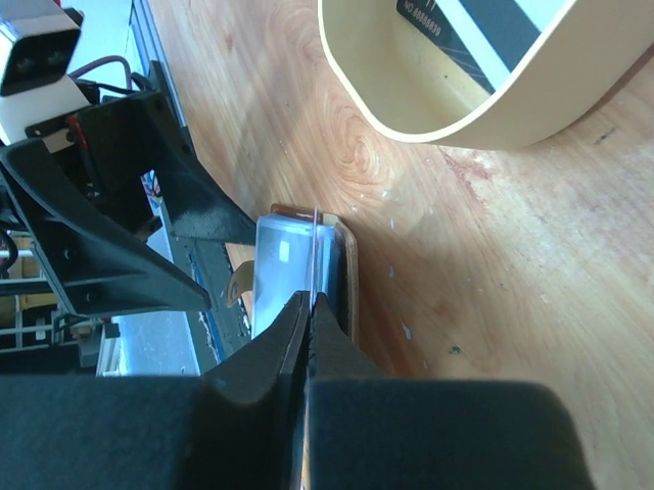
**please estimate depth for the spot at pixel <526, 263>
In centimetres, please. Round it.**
14cm.

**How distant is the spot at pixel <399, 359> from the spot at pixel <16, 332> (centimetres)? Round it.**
567cm.

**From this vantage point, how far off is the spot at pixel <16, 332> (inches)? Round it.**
184in.

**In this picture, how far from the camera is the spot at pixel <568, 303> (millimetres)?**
128mm.

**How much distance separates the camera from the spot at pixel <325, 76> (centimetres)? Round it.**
23cm.

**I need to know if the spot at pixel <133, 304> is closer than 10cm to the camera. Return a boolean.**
False

